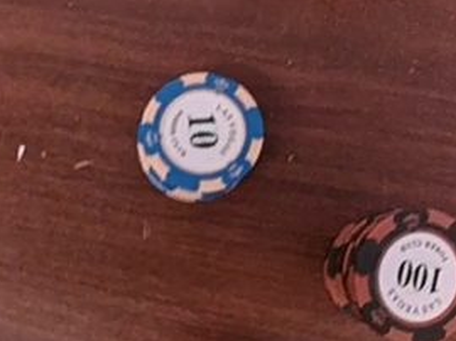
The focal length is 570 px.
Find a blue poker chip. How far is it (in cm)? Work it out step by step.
Location: (203, 124)
Opposite edges: (153, 183), (246, 90)
Size in the image = √((246 - 153)² + (183 - 90)²) = 132 px
True size ≈ 4.3 cm
Depth = focal length × true size / size in the image = 570 × 4.3 / 132 = 18.6 cm
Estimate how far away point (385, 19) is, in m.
0.209
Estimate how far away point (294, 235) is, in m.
0.197
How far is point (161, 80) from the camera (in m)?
0.201
